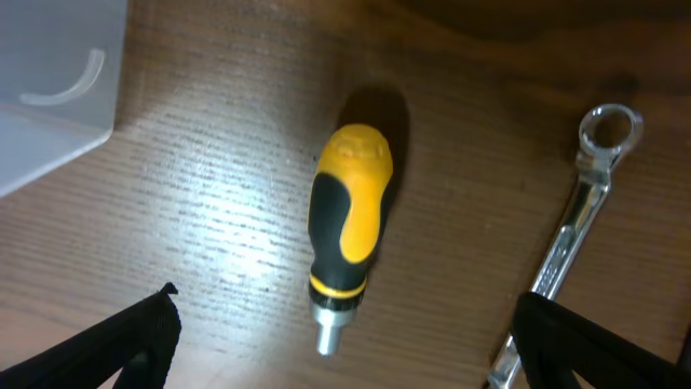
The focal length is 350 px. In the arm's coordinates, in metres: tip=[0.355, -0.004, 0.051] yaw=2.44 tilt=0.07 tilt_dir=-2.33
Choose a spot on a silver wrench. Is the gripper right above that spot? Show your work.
Silver wrench: pixel (598, 158)
Where the gripper would land: (342, 253)
Gap right in the picture ≈ 0.104 m
Gap up in the picture ≈ 0.030 m
Picture right, in the arm's axes = (cos(yaw), sin(yaw)) = (cos(2.44), sin(2.44)) = (-0.764, 0.645)
Picture up, in the arm's axes = (-sin(yaw), cos(yaw)) = (-0.645, -0.764)
Move = gap right × picture right + gap up × picture up = 0.104 × (-0.764, 0.645) + 0.030 × (-0.645, -0.764) = (-0.099, 0.044) m
Target = tip + move = (0.355, -0.004) + (-0.099, 0.044) = (0.256, 0.040) m
Distance to move = √((-0.099)² + 0.044²) = 0.108 m
Lined up (within 0.02 m)? 0.108 ≥ 0.02, so no
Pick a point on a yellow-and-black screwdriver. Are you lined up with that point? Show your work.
Yellow-and-black screwdriver: pixel (351, 199)
Where the gripper would land: (342, 253)
Gap right in the picture ≈ 0.003 m
Gap up in the picture ≈ 0.022 m
Picture right, in the arm's axes = (cos(yaw), sin(yaw)) = (cos(2.44), sin(2.44)) = (-0.764, 0.645)
Picture up, in the arm's axes = (-sin(yaw), cos(yaw)) = (-0.645, -0.764)
Move = gap right × picture right + gap up × picture up = 0.003 × (-0.764, 0.645) + 0.022 × (-0.645, -0.764) = (-0.016, -0.015) m
Target = tip + move = (0.355, -0.004) + (-0.016, -0.015) = (0.339, -0.019) m
Distance to move = √((-0.016)² + (-0.015)²) = 0.022 m
Lined up (within 0.02 m)? 0.022 ≥ 0.02, so no
